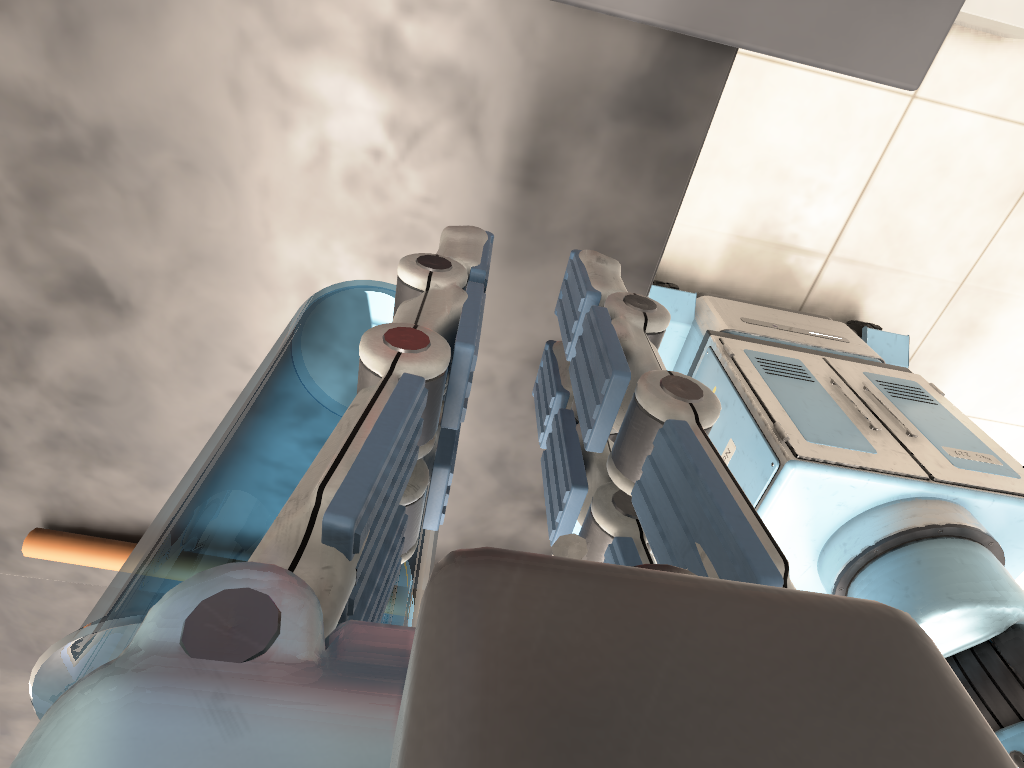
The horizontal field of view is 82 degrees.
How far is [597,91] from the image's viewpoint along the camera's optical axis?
203 millimetres

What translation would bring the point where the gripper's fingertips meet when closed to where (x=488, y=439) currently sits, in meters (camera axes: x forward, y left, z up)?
(0.138, 0.012, -0.035)

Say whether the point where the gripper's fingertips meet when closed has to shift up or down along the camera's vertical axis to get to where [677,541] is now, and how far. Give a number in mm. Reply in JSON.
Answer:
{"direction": "down", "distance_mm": 31}

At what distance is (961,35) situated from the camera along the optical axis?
38.12 inches

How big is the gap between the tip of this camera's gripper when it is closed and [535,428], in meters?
0.14

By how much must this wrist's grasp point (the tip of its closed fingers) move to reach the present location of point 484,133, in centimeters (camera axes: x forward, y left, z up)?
(6.0, 1.1, 8.2)

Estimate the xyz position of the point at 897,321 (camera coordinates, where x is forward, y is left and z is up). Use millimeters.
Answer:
(1260, -833, 135)

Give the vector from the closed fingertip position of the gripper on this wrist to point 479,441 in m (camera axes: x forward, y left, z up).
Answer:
(0.138, 0.017, -0.036)

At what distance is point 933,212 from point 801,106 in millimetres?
360

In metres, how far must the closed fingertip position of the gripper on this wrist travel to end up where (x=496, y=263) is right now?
0.10

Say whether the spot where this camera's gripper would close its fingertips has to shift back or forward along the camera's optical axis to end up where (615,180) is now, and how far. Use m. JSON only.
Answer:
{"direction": "forward", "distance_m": 0.070}

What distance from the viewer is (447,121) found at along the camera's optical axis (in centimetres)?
20.8

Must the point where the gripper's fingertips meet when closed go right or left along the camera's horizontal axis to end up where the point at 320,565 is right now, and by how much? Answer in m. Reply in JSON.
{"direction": "left", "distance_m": 0.022}

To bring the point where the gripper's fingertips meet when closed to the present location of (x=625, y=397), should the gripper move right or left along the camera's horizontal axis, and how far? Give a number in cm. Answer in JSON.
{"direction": "right", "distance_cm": 2.2}

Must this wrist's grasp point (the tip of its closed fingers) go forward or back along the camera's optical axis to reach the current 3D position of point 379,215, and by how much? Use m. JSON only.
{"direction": "forward", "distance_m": 0.077}

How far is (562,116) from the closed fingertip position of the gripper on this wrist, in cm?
10.6

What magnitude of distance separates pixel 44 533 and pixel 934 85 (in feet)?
4.41

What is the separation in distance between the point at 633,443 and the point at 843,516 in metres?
0.76

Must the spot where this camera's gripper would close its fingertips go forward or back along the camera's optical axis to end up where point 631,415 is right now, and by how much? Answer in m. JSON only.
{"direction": "back", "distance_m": 0.047}

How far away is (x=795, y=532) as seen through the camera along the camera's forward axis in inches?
29.41
